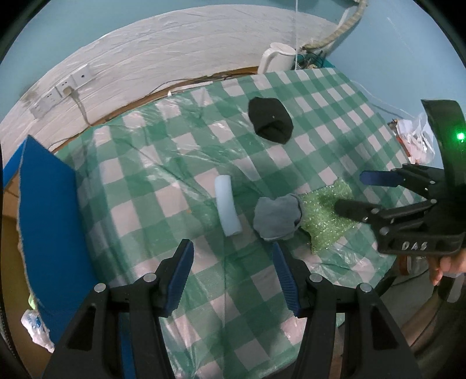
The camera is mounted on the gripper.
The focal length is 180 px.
Comparing closeness to the camera, which of these claims is a mistake: the pale blue foam roll is nearer or the white kettle is nearer?
=> the white kettle is nearer
Suppose you skip the white kettle except when it is farther from the camera than the pale blue foam roll. Do you skip the white kettle?
=> no
